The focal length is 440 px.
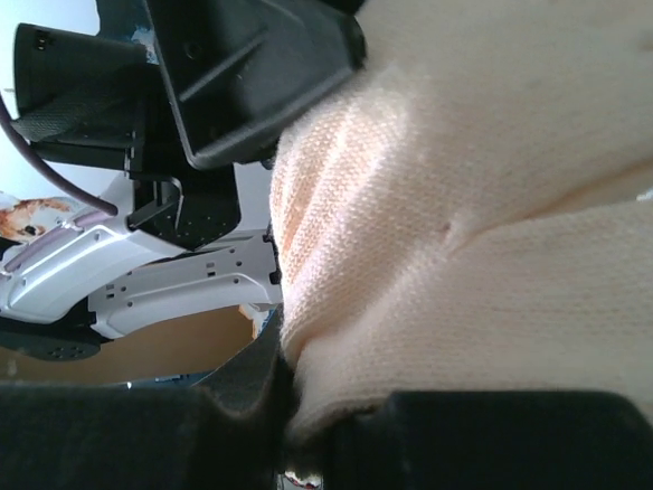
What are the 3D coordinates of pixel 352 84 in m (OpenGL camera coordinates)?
(0.006, 0.034, -0.094)

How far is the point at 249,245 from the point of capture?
0.456 meters

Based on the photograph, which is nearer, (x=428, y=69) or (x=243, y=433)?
(x=243, y=433)

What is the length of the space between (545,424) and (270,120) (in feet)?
0.357

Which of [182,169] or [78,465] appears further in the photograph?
[182,169]

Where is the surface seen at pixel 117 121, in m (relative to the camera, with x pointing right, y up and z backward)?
(-0.109, 0.065, -0.227)

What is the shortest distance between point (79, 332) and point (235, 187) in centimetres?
25.3

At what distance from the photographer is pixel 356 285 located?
3.05 inches

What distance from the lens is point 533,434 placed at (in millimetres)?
31

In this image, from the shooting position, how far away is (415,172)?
7.1 cm

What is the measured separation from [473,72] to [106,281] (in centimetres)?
35.5

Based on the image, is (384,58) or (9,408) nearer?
(9,408)

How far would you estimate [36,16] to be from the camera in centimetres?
53.2

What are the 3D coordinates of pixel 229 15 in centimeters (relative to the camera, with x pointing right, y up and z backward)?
(-2.9, 6.9, -13.1)

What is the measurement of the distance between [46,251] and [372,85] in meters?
0.350

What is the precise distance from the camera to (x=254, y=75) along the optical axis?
5.01 inches

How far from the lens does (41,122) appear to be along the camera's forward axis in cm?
21.1

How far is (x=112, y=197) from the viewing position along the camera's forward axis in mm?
324

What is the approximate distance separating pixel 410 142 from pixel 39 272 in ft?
1.221

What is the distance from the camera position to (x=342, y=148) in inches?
3.38

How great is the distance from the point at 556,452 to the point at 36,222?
845mm

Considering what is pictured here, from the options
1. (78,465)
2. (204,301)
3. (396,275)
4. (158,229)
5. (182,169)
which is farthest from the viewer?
(204,301)

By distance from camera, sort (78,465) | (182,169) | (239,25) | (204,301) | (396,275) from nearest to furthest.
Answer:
(78,465) < (396,275) < (239,25) < (182,169) < (204,301)
